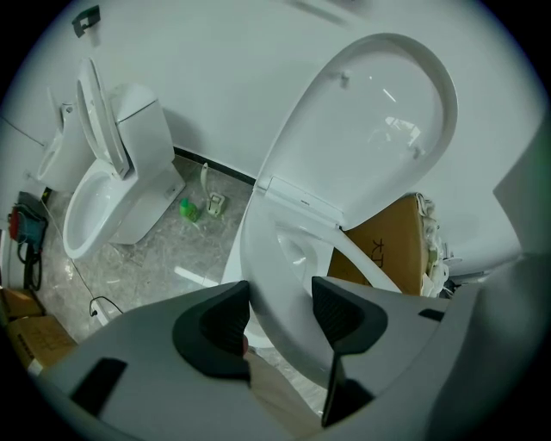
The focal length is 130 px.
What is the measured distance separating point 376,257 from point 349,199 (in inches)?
16.57

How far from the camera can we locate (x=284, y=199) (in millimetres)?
424

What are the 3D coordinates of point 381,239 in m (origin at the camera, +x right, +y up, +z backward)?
(0.561, -0.114, -0.585)

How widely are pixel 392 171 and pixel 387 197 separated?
0.256 ft

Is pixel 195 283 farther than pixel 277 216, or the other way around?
pixel 195 283

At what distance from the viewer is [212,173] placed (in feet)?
2.751

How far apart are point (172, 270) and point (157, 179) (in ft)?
1.690

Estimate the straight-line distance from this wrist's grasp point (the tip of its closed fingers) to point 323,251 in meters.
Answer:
0.374

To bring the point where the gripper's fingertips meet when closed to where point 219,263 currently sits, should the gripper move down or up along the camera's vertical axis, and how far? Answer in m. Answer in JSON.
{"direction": "down", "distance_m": 0.213}

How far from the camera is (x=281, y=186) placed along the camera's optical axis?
1.337 feet

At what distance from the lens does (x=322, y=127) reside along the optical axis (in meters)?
0.251

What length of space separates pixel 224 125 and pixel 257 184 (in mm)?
391

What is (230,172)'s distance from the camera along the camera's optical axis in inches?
32.99

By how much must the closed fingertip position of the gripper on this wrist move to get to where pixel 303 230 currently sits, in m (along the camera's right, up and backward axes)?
(0.081, 0.014, -0.324)

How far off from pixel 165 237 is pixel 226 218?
399 millimetres

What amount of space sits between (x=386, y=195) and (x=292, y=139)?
0.315 m

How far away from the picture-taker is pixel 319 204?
1.433ft

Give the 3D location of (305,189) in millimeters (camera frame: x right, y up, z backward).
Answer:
(94, 97, -425)

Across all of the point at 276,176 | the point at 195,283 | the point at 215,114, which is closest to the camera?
the point at 276,176

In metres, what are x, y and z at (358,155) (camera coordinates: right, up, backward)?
(0.207, 0.161, -0.281)

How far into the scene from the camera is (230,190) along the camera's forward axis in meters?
0.847

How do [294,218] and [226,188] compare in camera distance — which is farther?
[226,188]

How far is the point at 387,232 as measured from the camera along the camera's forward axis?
56.7 centimetres

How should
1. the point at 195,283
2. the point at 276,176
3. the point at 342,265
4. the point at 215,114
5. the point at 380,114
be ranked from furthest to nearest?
the point at 342,265
the point at 195,283
the point at 215,114
the point at 276,176
the point at 380,114

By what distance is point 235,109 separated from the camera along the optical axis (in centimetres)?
42.6

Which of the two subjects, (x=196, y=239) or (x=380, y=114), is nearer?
(x=380, y=114)

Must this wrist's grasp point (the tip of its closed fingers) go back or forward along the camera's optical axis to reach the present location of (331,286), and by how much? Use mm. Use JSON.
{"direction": "back", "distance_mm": 36}
